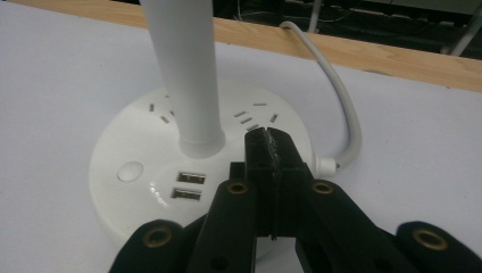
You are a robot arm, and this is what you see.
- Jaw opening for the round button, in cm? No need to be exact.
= 1
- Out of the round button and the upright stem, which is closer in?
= upright stem
